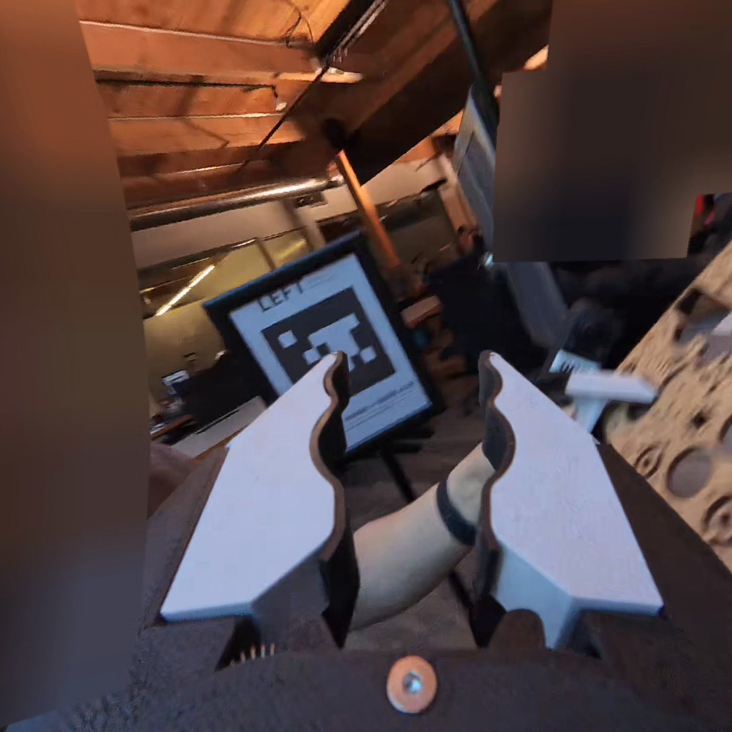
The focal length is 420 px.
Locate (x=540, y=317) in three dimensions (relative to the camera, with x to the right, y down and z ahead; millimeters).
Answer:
(222, -60, 513)

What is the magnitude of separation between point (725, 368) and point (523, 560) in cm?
16.1

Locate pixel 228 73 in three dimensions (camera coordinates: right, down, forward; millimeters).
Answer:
(-1134, -2488, 3968)

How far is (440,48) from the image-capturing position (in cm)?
473.0

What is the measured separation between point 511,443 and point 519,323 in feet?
2.888

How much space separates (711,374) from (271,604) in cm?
19.6

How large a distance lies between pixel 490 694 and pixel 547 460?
0.157 feet

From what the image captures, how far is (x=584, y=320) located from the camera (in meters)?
0.342

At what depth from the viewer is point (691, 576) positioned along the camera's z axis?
0.058m

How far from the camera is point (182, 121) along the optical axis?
4981 mm

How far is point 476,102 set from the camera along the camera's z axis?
0.404 metres

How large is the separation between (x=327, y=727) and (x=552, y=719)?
25mm

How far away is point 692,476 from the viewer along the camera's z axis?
14.7cm

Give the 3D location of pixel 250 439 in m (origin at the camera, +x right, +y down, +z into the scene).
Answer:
(-0.025, 0.017, 0.098)

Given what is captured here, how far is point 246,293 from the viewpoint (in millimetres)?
627

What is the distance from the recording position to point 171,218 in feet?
16.739

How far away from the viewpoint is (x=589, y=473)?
79mm
